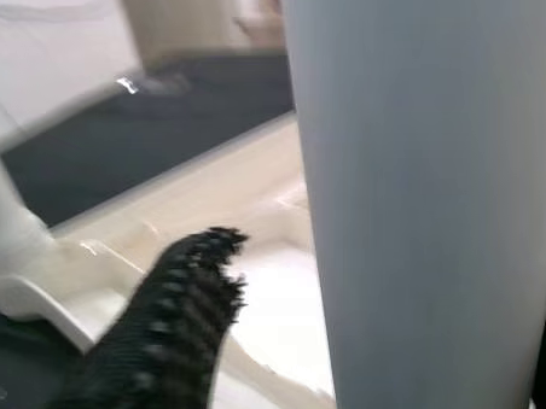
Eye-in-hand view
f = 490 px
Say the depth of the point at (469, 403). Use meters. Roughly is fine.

About 0.06 meters.

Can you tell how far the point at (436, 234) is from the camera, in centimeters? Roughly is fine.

About 6 centimeters.

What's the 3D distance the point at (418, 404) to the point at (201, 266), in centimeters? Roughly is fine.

About 4 centimeters.

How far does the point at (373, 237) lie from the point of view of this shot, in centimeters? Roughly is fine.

About 6 centimeters.

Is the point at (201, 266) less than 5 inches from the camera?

Yep.

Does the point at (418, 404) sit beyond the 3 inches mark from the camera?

Nope.

